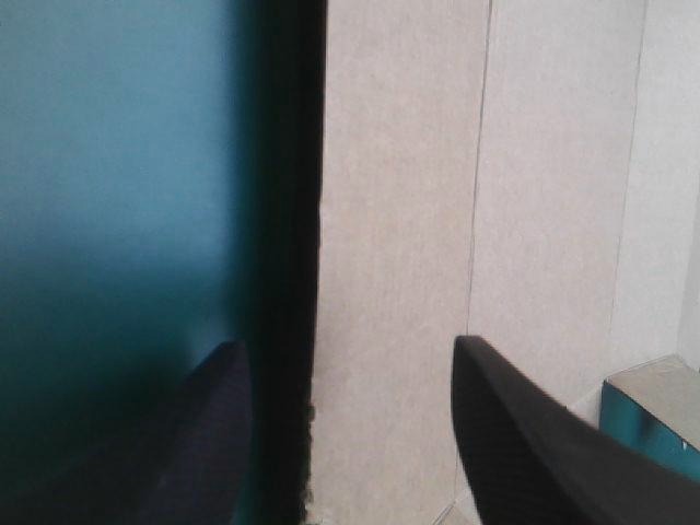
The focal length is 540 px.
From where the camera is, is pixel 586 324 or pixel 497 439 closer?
pixel 497 439

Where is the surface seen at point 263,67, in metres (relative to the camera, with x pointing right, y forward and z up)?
(-0.020, 0.132, 0.041)

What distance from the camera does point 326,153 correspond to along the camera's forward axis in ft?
0.48

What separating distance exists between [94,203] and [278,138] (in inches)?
1.89

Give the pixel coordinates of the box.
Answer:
(438, 219)

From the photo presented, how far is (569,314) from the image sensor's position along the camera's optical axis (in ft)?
0.96

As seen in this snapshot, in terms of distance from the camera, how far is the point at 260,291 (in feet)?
0.46

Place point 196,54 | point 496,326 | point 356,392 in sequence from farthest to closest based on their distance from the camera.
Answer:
point 496,326 → point 356,392 → point 196,54

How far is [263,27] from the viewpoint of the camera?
0.13 m

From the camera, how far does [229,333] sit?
13.6 cm

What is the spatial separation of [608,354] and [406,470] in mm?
211

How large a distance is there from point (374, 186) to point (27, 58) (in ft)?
0.31

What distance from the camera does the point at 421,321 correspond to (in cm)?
19.3

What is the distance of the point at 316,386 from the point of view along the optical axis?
0.15 meters

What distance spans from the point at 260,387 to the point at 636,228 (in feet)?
0.97

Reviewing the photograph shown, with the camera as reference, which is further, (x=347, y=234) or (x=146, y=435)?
(x=347, y=234)

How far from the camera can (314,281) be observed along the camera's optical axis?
0.478 feet

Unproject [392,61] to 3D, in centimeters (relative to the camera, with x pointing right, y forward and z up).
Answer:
(1.4, 16.2, 5.2)
